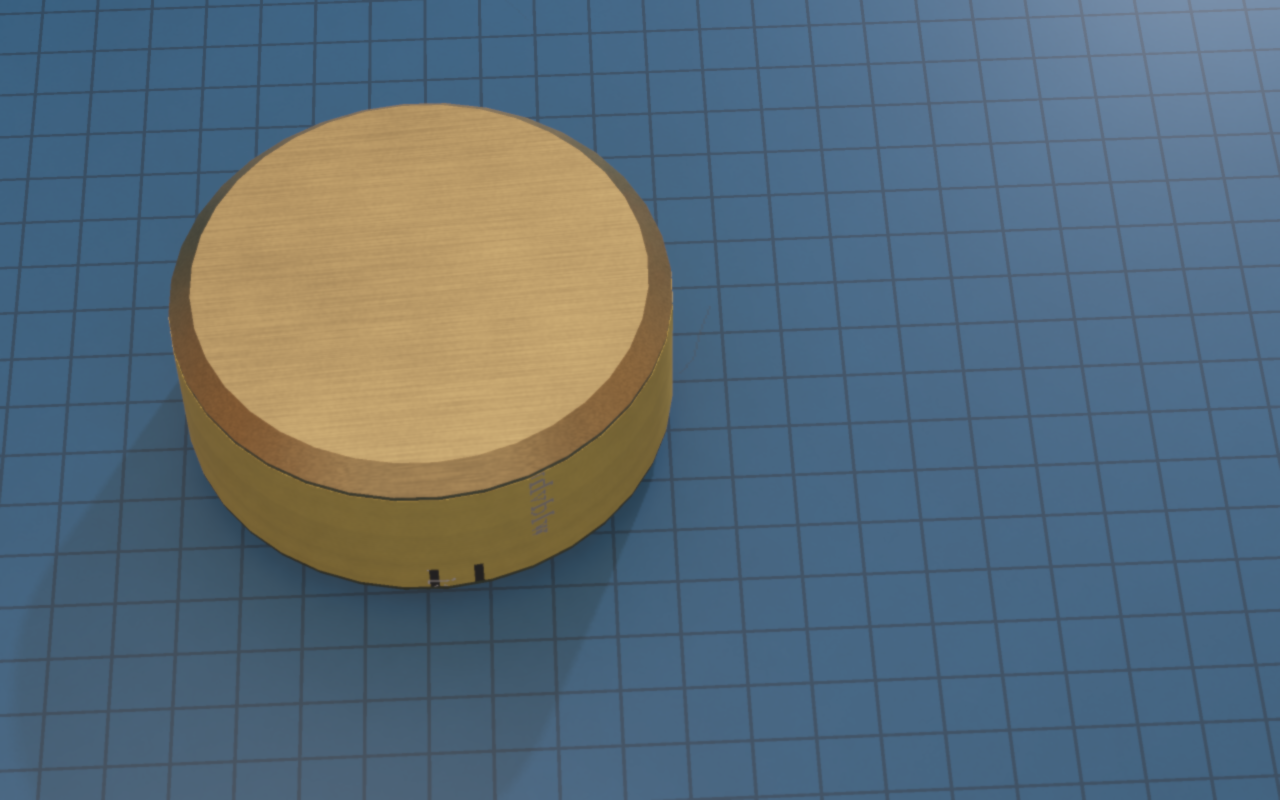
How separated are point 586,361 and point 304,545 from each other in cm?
5.7

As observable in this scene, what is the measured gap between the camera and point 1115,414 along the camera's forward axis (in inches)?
22.61

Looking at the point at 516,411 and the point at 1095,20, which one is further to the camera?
the point at 1095,20

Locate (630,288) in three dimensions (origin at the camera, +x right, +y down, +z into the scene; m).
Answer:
(-0.002, -0.019, 0.547)

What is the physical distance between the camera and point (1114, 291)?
0.59m

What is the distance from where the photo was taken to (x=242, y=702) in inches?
21.26

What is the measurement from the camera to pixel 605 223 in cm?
55.5

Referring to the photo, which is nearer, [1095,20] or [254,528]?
[254,528]

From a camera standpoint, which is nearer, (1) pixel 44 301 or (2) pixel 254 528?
(2) pixel 254 528

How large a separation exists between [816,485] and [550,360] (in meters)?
0.06

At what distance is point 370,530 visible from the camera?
1.756 feet

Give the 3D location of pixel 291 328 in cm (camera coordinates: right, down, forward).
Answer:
(-5.8, -1.2, 54.2)

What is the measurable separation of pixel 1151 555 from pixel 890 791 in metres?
0.07

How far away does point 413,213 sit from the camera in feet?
1.83

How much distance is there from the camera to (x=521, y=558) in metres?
0.55

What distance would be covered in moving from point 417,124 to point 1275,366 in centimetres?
15.8

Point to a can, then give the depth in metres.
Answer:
(424, 344), 0.540 metres

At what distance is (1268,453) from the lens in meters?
0.57
